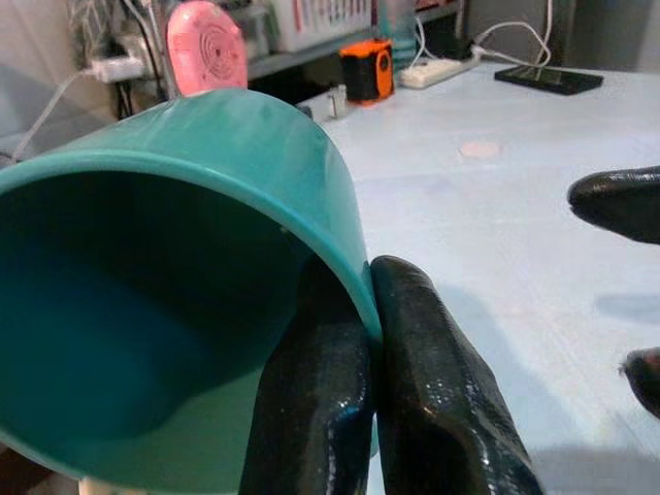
closer to camera: pixel (34,50) or pixel (601,429)? Answer: Pixel (601,429)
closer to camera: pixel (515,312) or pixel (312,127)? Answer: Pixel (312,127)
closer to camera: pixel (467,75) or pixel (535,420)? Answer: Pixel (535,420)
